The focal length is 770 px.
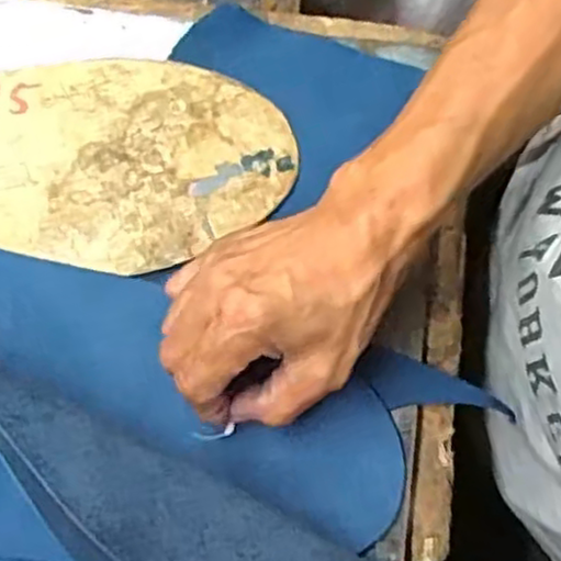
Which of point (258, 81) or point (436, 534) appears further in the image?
point (258, 81)

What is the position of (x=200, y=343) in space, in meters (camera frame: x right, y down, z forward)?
(-0.036, 0.028, 0.344)

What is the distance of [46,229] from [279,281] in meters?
0.153

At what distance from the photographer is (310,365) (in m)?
0.349

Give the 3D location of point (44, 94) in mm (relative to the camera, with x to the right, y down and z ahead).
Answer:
(-140, -109, 450)

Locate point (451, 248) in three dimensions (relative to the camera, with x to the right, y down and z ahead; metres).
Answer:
(0.094, -0.017, 0.434)

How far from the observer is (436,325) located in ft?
1.399

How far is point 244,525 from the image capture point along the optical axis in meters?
0.320

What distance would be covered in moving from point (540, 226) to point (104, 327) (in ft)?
0.735

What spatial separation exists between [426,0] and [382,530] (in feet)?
2.191

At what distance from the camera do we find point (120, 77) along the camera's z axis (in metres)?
0.457

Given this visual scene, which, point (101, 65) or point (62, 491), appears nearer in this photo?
point (62, 491)

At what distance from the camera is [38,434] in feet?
0.971

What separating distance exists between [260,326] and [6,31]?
273 mm

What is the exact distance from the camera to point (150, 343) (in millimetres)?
396

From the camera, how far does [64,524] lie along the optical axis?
0.281 meters

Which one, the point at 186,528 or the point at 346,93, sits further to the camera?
the point at 346,93

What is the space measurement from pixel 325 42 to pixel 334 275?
7.63 inches

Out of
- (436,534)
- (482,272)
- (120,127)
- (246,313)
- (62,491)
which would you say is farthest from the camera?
(482,272)

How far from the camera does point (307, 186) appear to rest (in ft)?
1.441

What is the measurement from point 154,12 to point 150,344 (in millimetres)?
220

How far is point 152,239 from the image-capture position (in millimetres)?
420

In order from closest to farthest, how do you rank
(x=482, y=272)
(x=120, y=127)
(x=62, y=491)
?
(x=62, y=491)
(x=120, y=127)
(x=482, y=272)
